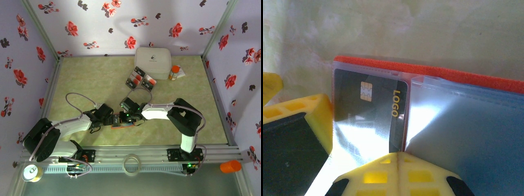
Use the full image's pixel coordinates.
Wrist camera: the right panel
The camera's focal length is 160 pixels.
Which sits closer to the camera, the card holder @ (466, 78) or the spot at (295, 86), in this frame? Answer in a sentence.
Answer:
The card holder @ (466, 78) is closest.
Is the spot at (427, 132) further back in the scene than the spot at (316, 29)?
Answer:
No
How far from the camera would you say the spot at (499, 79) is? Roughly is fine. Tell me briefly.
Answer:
62 millimetres.
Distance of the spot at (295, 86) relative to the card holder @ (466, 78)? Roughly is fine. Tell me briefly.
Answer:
Looks like 149 millimetres.
